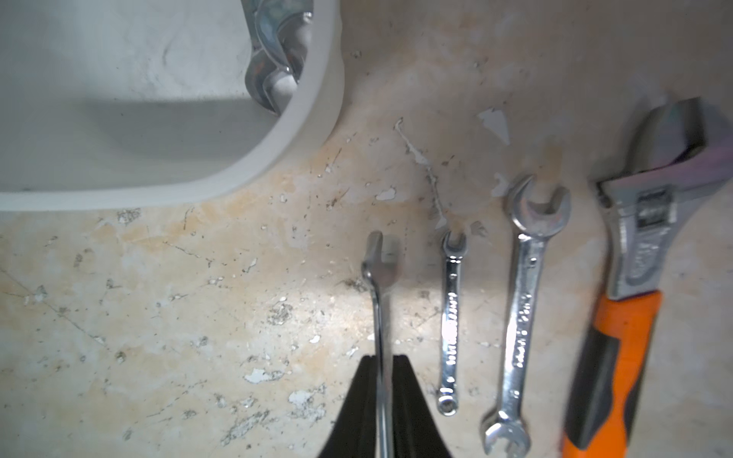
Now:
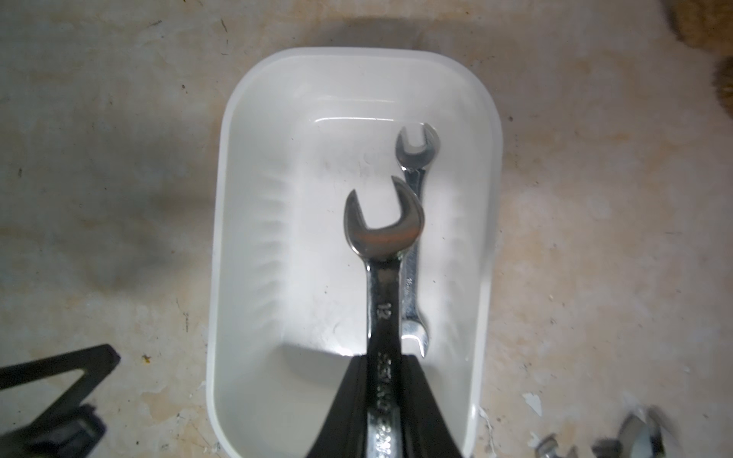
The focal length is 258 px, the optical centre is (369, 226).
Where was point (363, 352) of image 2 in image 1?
[219, 90]
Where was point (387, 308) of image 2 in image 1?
moved
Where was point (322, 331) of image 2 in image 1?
[146, 65]
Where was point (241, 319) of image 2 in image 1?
out of view
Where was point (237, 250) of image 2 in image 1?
out of view
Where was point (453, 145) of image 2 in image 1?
out of view
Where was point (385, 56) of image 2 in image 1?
out of view
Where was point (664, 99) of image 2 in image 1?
out of view
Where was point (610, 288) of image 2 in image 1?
out of view
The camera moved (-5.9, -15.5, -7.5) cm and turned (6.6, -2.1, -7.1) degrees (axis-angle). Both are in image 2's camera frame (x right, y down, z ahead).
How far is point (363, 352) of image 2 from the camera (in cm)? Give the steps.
Match in image 1: (219, 90)
Lens distortion: small, but non-square pixels can throw off triangulation
Depth by eye ≈ 21.4 cm
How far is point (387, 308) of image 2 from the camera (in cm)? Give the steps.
Match in image 1: it moved, so can't triangulate
Depth by eye ≈ 8.2 cm
